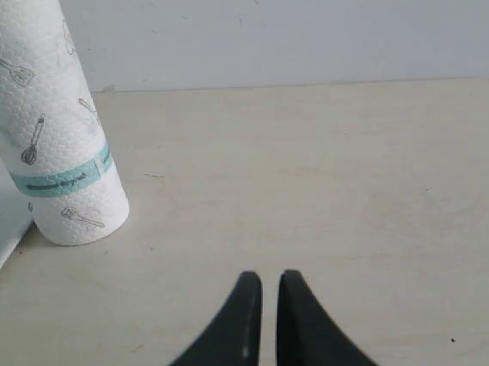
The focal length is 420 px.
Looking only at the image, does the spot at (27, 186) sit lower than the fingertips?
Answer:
no
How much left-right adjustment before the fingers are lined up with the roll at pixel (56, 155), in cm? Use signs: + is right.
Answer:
-16.6
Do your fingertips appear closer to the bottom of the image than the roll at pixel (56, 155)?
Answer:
yes
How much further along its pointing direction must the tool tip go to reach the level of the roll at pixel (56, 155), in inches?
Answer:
8.7
